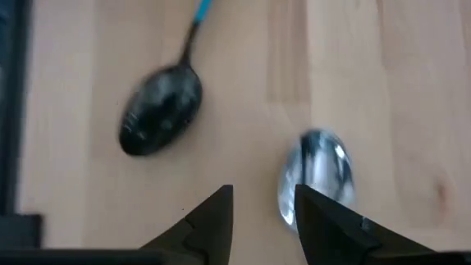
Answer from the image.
### What's the end-to-end length of the dark spoon bowl @ <166, 99>? No need to be exact.
About 2 inches.

### How far is the silver spoon @ <317, 167> located from the dark spoon bowl @ <166, 99>? No need to be exact.
About 3 inches.

